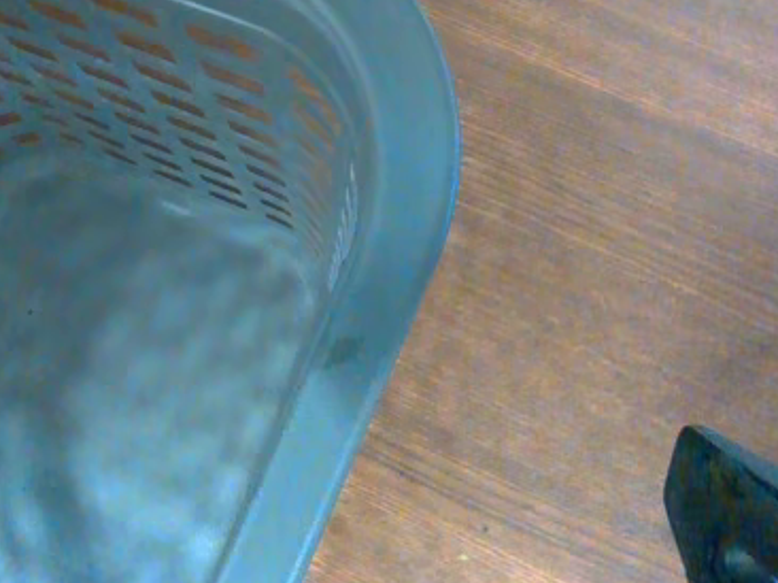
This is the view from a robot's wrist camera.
fingertip advance needed to reach the grey basket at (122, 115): 24.4 cm
